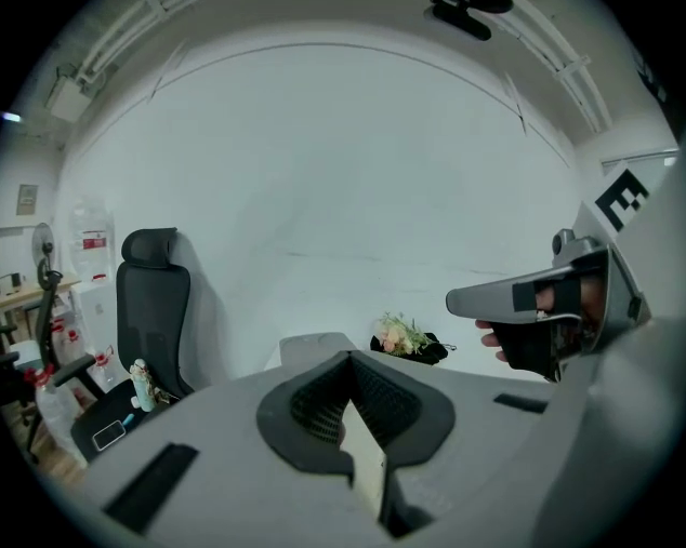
<question>The flowers at (408, 338) — depth in centimetres? Return JSON.</question>
<answer>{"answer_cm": 51.0}</answer>
<question>What's farther from the viewpoint: point (435, 268) or point (436, 359)? Return JSON.</question>
<answer>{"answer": "point (435, 268)"}</answer>
<question>depth from camera for point (471, 248)
[centimetres] Return JSON.</question>
<answer>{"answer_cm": 58.8}</answer>
<question>Camera distance of point (277, 282) in centimetres? Return JSON.</question>
<answer>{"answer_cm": 57.1}</answer>
<question>Depth reading at point (344, 232) in centimetres? Return JSON.</question>
<answer>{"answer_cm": 55.6}</answer>
